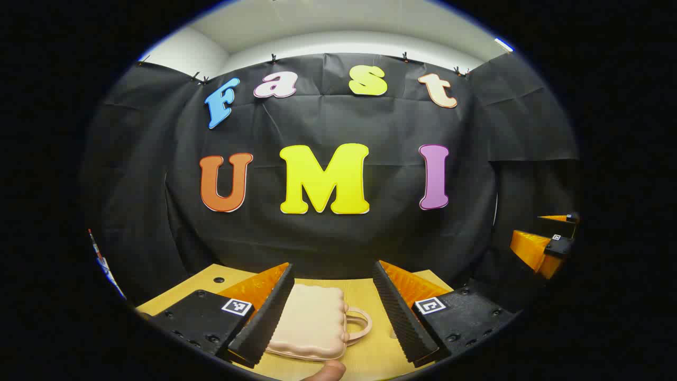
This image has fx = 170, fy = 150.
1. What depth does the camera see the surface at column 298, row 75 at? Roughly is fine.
Close to 0.61 m.
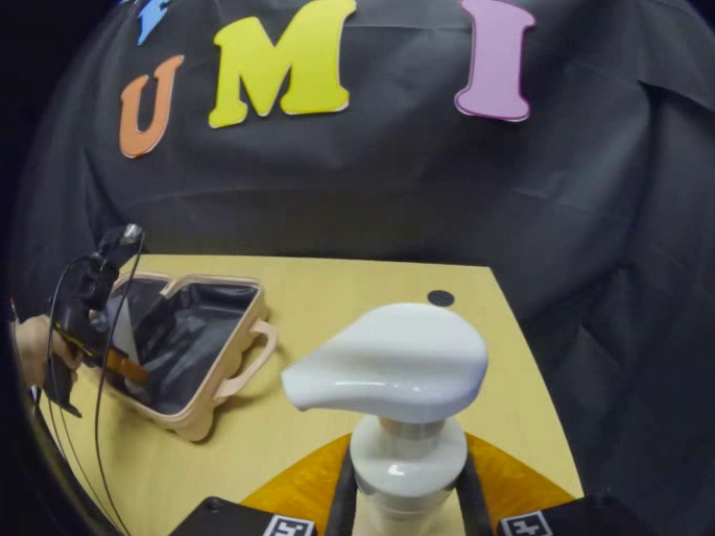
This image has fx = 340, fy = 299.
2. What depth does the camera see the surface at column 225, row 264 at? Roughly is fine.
Close to 0.81 m.
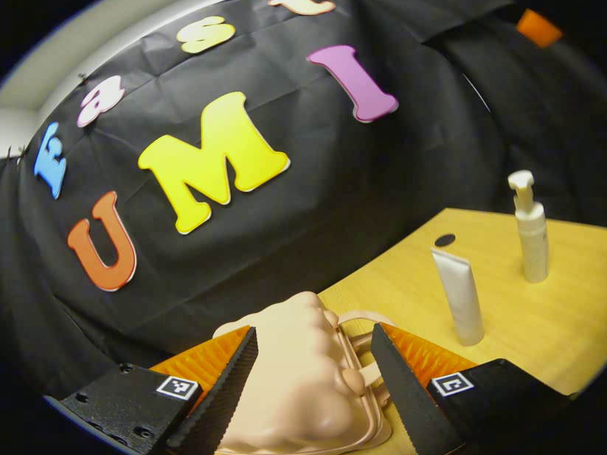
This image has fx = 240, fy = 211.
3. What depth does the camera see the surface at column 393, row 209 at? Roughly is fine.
Close to 0.56 m.
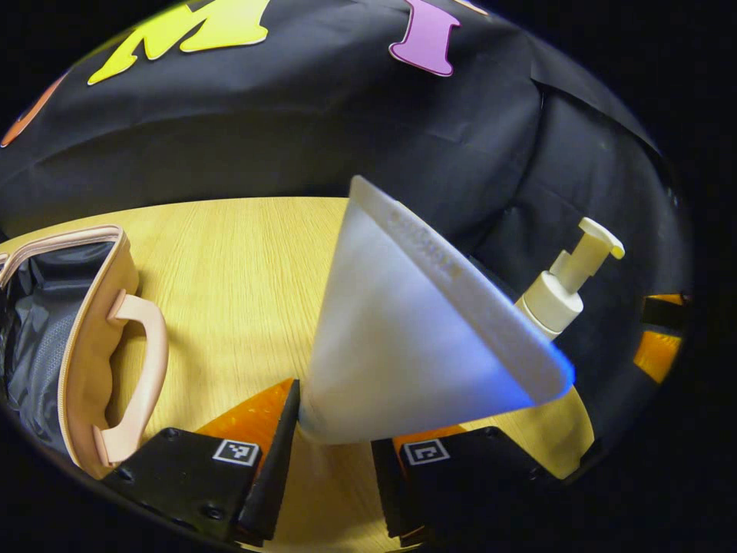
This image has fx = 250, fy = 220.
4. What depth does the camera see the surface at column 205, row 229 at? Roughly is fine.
Close to 0.27 m.
